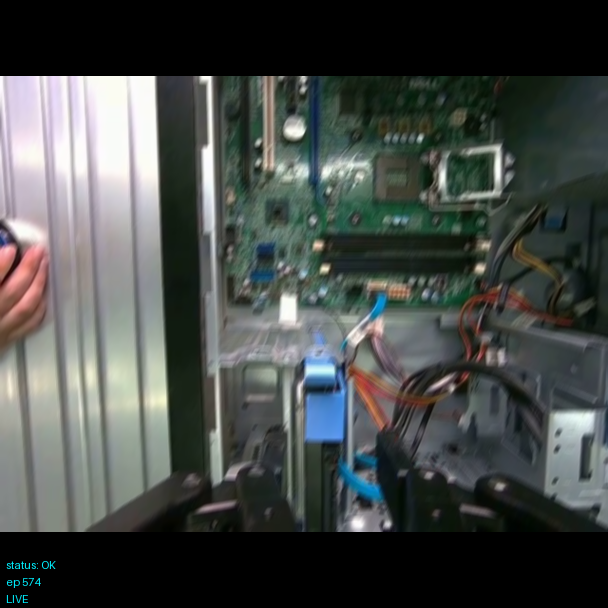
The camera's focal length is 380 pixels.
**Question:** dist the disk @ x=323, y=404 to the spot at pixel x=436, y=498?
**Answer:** 4.2 inches

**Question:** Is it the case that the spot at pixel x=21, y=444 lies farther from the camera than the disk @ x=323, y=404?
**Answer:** Yes

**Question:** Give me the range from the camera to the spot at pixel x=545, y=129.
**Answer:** 11.1 inches

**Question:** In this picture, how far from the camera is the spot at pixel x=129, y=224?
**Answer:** 14.2 inches

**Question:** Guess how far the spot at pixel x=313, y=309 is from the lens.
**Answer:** 14.1 inches

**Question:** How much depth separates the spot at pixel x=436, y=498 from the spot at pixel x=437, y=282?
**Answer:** 10.1 inches

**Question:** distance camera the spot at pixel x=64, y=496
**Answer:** 14.9 inches

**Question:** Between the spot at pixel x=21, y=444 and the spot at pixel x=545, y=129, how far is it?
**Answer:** 21.6 inches

